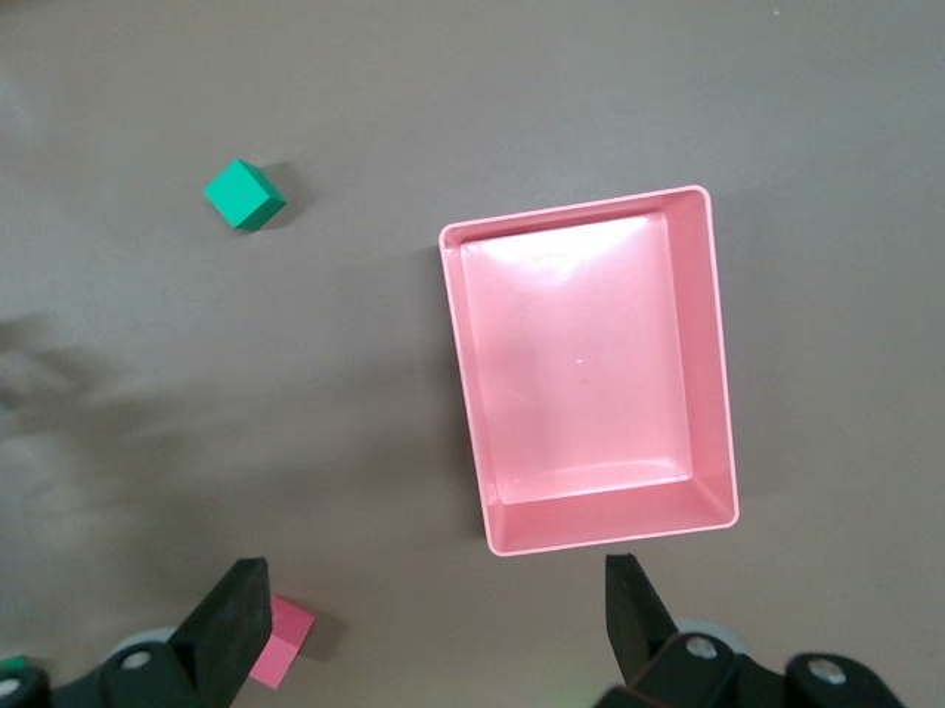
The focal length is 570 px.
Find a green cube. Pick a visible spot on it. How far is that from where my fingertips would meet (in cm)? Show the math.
Where the fingertips would meet: pixel (438, 564), depth ≈ 16.4 cm
Green cube: pixel (247, 199), depth ≈ 55.9 cm
Ahead = object depth - fingertip depth = 55.9 - 16.4 = 39.5 cm
Right of the fingertips ≈ -21.4 cm
Down from the fingertips ≈ -21.4 cm
Distance = √(ahead² + right² + down²) = √(39.5² + (-21.4)² + (-21.4)²) = 49.8 cm
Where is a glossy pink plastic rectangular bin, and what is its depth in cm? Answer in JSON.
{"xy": [585, 310], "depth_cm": 61.3}
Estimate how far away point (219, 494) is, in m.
0.667
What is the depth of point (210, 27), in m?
0.585
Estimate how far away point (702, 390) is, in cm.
57.7
